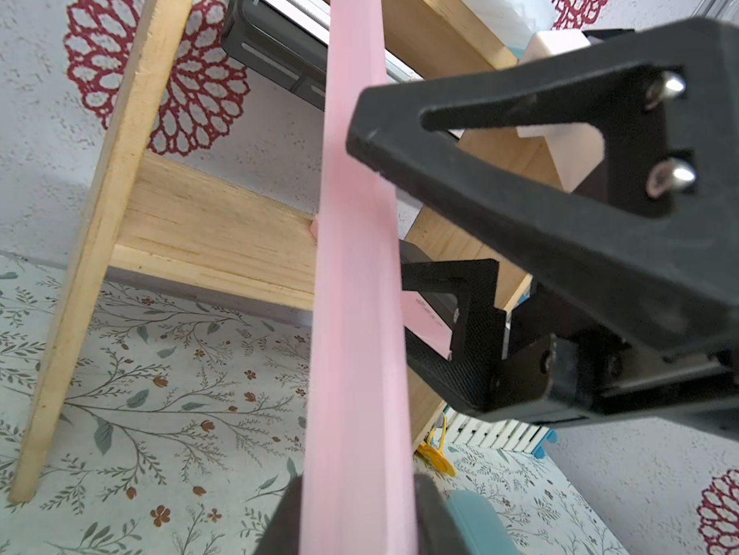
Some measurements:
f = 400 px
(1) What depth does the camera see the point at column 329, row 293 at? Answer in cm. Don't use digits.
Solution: eight centimetres
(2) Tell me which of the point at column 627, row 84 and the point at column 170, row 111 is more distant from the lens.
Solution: the point at column 170, row 111
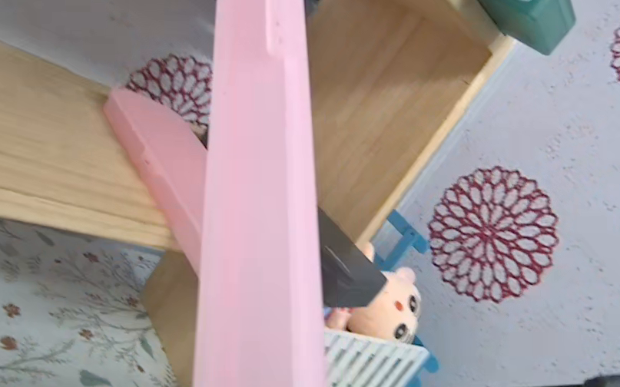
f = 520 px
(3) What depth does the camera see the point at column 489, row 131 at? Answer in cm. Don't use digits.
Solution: ninety-one centimetres
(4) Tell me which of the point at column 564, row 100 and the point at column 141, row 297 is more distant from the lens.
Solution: the point at column 564, row 100
